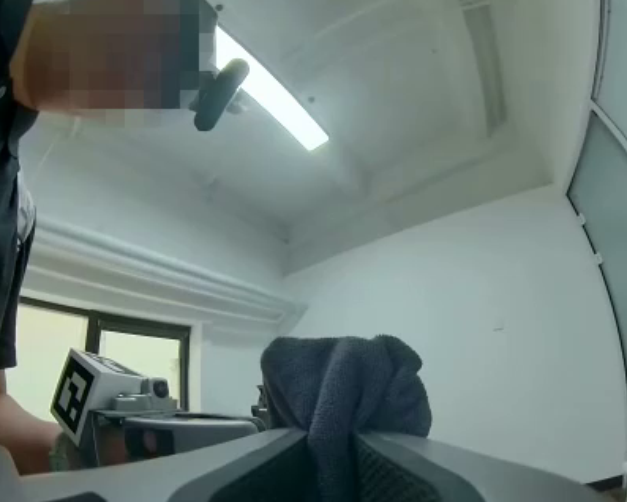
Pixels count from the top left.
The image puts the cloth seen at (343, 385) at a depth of 0.1 metres.
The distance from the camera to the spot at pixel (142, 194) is 2.1 metres.
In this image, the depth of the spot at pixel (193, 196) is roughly 2.5 metres.
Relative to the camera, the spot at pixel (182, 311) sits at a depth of 2.1 metres.
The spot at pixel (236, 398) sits 2.0 metres from the camera.
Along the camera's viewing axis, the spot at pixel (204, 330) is 2.1 metres out.
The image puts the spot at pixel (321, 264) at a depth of 2.8 metres.
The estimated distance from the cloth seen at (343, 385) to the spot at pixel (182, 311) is 2.4 metres.
